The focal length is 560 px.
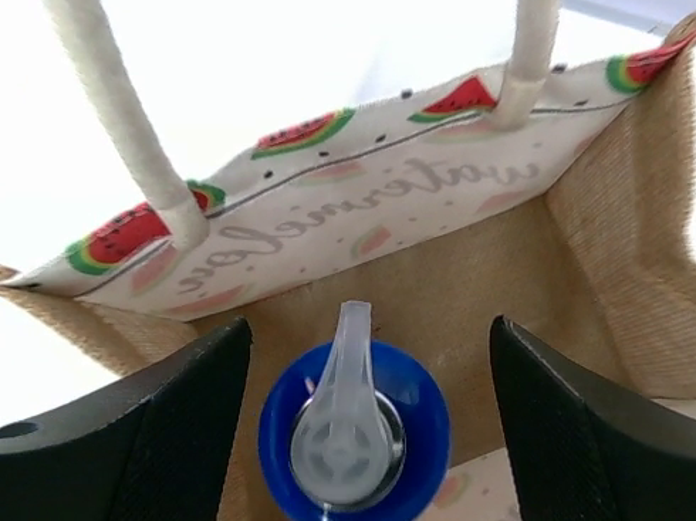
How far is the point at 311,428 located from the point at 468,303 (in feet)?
0.582

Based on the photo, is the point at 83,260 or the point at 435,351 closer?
the point at 83,260

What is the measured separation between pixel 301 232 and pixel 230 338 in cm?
10.2

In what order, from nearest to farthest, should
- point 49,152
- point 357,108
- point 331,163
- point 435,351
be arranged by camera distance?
point 357,108, point 331,163, point 435,351, point 49,152

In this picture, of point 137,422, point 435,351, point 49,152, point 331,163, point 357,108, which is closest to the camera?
point 137,422

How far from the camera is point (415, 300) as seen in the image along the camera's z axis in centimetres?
29.0

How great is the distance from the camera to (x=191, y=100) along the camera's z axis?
0.338 metres

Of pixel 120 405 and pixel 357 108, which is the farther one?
pixel 357 108

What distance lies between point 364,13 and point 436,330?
0.661 ft

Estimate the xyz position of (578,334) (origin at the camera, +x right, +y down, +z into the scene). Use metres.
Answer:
(0.118, 0.038, 0.277)

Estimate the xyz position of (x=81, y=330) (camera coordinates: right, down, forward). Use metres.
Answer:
(-0.070, 0.018, 0.148)

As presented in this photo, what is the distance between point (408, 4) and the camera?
343 millimetres

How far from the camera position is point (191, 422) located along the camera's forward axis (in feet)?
0.336

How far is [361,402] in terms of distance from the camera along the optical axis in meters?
0.123

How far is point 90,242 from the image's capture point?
153 mm

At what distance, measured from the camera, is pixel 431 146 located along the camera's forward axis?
0.625 feet

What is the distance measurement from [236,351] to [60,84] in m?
0.291

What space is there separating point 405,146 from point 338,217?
2.09 inches

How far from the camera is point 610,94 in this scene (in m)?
0.168

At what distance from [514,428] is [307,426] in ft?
0.156

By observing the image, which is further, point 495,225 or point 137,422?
point 495,225

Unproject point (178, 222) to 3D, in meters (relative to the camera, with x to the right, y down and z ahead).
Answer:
(-0.048, -0.011, 0.161)

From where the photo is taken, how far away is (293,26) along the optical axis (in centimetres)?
34.6
